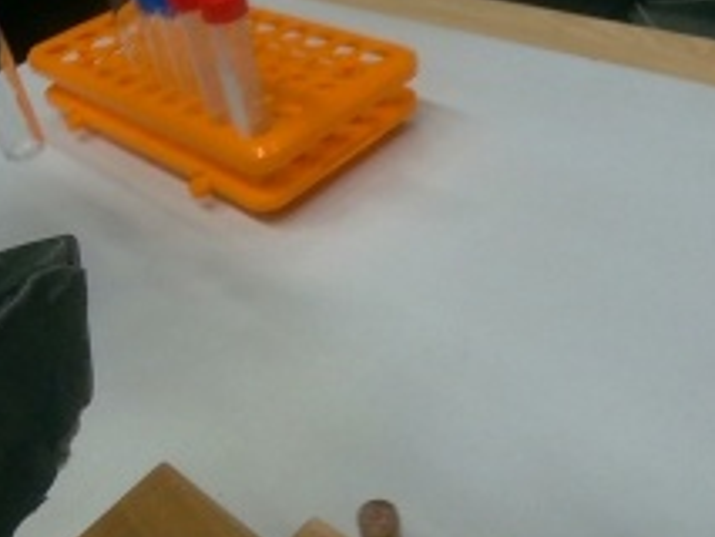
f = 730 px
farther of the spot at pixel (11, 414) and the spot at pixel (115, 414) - the spot at pixel (115, 414)
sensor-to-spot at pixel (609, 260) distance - 0.318 meters
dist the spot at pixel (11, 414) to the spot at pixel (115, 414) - 0.236 meters
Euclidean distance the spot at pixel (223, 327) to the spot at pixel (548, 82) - 0.253 meters
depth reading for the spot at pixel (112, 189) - 0.420 meters
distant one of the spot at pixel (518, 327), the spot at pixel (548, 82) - the spot at pixel (548, 82)
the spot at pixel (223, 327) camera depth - 0.323 meters
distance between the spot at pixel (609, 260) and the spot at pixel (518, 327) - 0.056 meters
